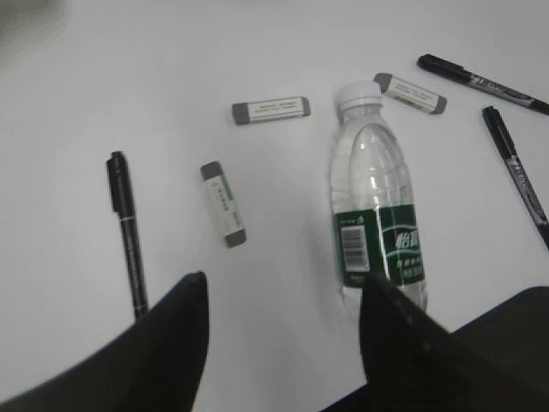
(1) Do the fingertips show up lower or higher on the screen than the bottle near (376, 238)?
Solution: Lower.
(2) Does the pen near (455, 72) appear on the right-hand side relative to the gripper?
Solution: Yep.
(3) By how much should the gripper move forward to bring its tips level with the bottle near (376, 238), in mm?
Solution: About 157 millimetres.
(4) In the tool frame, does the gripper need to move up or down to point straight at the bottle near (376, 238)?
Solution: Down.
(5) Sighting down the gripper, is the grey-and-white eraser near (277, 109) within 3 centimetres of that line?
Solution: Yep.
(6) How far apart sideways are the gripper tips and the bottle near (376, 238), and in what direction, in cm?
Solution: 6.5 centimetres to the right.
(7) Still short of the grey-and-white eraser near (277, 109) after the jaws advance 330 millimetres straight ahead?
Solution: Nope.
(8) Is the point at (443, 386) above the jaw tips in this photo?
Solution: Nope.
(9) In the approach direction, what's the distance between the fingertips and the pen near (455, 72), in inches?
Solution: About 11.1 inches.
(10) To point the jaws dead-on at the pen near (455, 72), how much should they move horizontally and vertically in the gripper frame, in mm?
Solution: 151 millimetres to the right and 39 millimetres up.
